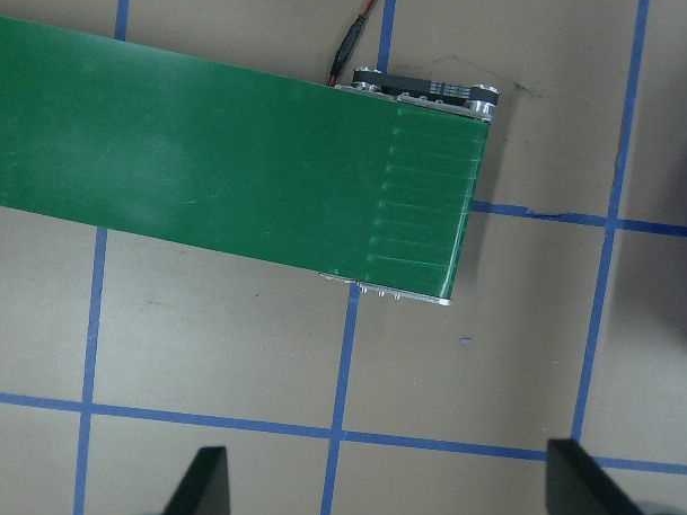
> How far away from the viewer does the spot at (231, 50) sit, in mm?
483
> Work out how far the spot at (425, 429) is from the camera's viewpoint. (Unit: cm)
51.9
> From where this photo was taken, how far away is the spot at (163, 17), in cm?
47.9
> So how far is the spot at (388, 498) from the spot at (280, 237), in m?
0.294
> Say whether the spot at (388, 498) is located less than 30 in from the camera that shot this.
yes
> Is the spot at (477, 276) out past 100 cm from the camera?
no
